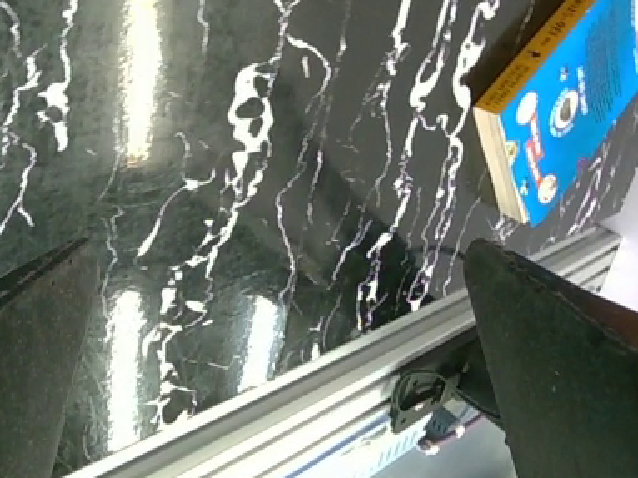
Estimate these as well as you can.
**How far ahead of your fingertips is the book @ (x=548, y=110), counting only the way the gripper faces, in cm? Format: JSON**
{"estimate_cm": 24.4}

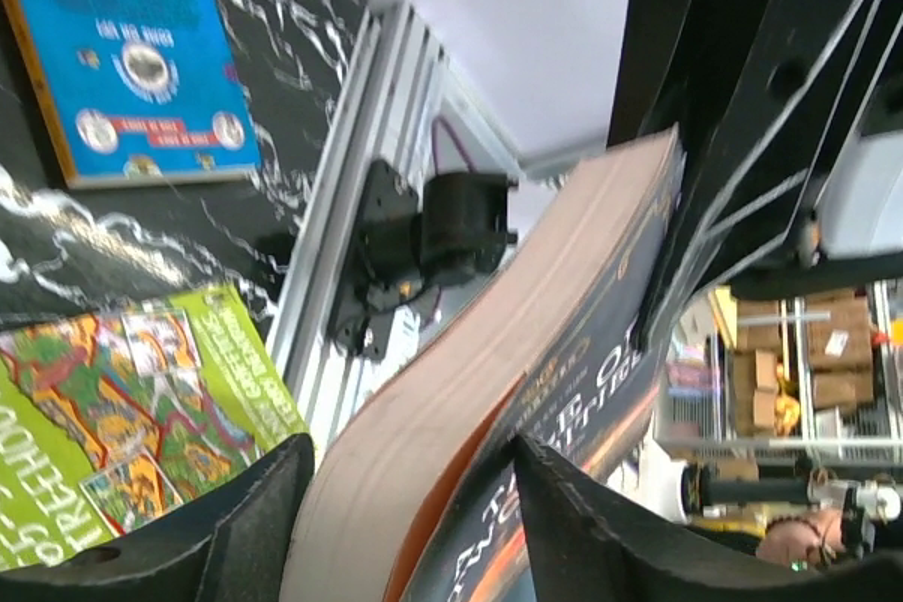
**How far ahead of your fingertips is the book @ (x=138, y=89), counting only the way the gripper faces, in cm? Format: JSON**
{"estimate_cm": 29.3}

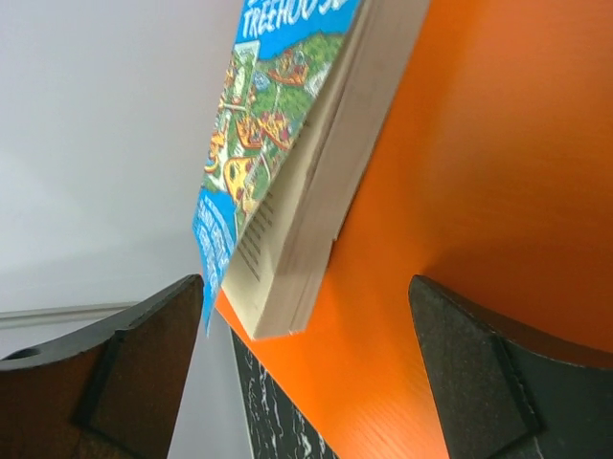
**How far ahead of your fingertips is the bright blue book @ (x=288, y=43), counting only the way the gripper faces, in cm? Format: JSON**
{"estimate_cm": 11.0}

